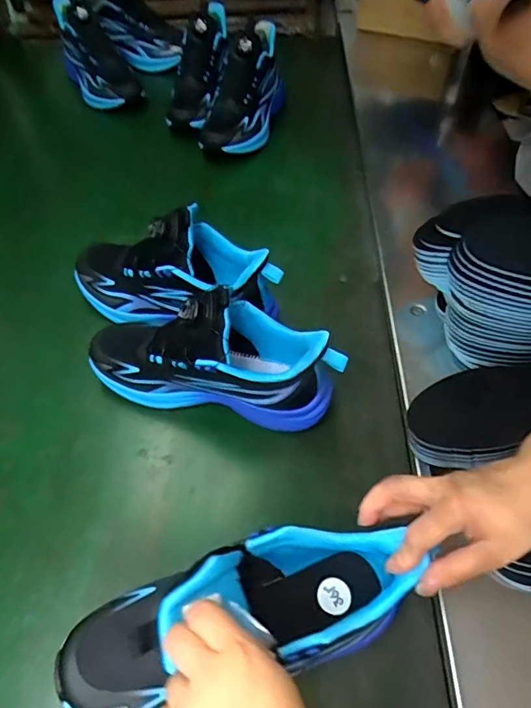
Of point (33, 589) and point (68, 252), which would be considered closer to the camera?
point (33, 589)

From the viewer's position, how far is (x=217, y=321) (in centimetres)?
42.2

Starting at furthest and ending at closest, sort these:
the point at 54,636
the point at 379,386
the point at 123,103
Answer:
the point at 123,103 > the point at 379,386 > the point at 54,636

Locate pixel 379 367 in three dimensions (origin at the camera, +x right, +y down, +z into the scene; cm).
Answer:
(13.0, 1.5, 55.2)

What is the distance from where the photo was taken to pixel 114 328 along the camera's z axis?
0.538 metres

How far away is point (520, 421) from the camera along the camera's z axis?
0.474 metres

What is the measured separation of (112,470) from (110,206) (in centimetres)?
43.6

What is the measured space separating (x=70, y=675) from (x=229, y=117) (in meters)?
0.792

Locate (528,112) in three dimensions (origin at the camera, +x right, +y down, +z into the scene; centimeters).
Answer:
(59.3, -54.4, 109.5)

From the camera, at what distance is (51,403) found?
1.819 feet

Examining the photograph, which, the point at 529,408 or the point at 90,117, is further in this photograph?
the point at 90,117

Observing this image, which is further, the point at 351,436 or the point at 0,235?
the point at 0,235

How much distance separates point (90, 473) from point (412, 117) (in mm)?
1142

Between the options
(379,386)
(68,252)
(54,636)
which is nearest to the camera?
(54,636)

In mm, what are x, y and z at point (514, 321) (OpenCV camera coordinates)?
(239, -31, 466)

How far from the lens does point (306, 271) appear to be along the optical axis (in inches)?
26.22

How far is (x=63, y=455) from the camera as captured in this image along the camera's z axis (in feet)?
1.680

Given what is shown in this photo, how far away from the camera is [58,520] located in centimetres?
47.3

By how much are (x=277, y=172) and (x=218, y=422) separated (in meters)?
0.480

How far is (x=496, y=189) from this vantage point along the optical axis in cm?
112.5

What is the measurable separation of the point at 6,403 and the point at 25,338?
95 mm

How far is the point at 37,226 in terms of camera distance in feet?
2.425

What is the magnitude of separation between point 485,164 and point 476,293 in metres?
0.805
